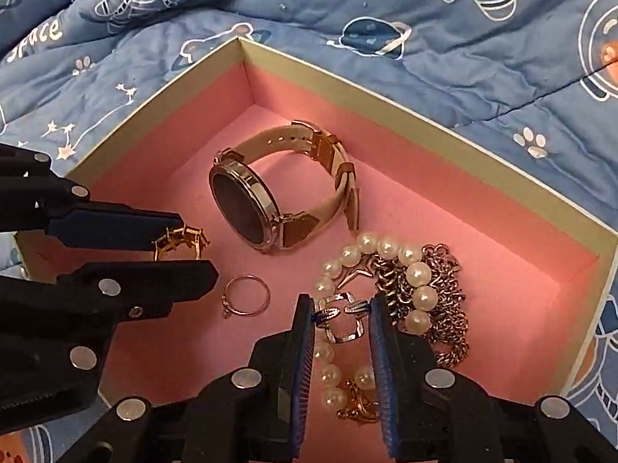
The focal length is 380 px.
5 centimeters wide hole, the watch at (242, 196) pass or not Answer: Nope
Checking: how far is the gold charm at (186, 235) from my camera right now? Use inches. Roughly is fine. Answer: It's about 6 inches away.
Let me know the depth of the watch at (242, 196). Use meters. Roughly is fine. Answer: It's about 0.15 meters away.
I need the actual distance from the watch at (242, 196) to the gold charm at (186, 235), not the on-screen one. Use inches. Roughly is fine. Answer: Around 1 inch.
